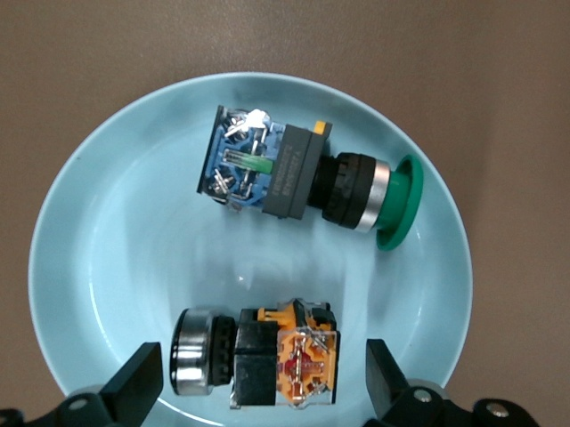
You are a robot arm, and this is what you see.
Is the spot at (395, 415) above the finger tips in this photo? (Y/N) N
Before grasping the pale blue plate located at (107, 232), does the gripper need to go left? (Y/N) Y
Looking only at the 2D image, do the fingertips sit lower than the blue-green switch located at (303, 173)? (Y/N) Y
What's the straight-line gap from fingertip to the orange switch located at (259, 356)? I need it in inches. 1.2 inches
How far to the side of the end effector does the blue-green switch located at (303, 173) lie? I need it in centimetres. right 1.6 centimetres
